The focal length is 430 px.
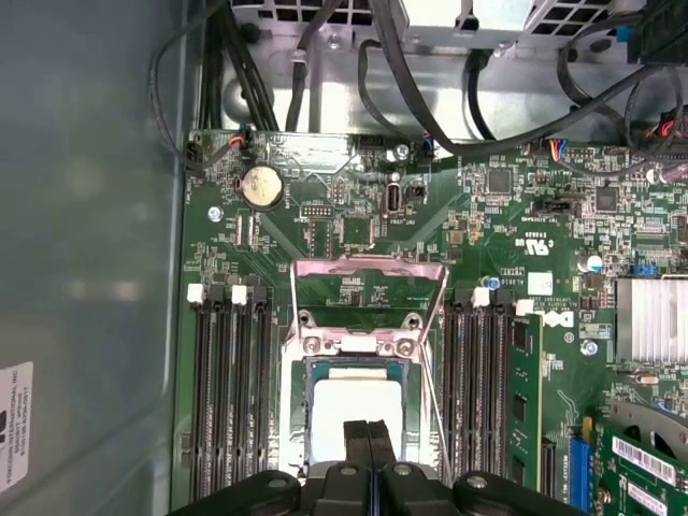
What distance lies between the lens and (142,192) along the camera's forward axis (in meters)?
0.175

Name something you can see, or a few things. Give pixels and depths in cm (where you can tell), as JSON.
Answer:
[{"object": "cpu", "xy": [354, 413]}, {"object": "green motherboard", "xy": [355, 215], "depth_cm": 22.0}]

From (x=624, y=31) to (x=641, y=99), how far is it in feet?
0.128

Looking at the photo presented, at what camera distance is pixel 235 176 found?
21.6 cm

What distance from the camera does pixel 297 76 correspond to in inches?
9.31

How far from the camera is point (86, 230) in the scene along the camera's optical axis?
0.135 meters

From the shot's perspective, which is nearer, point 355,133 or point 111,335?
point 111,335

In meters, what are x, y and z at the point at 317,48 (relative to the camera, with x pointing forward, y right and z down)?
(0.236, -0.013, -0.119)

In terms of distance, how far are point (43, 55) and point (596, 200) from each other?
0.243 metres

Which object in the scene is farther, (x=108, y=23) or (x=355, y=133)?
(x=355, y=133)

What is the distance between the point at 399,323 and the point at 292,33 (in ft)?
0.558

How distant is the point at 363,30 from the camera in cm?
23.3

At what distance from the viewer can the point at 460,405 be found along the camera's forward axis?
214 mm

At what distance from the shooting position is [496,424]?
21.4cm

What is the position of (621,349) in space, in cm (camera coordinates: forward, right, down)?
(21.6, 14.3, 4.5)

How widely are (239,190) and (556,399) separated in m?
0.195

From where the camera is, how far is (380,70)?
238 mm
